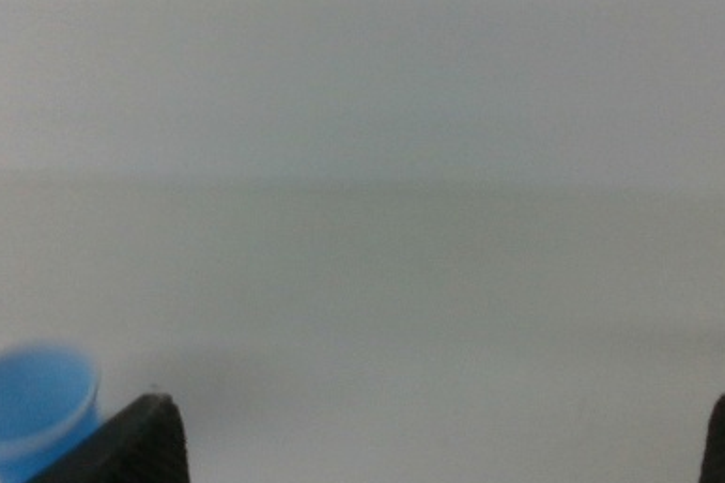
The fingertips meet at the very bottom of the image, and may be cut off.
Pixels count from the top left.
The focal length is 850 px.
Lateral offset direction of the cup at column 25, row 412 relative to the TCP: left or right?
left
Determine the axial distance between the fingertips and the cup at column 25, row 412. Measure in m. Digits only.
0.272
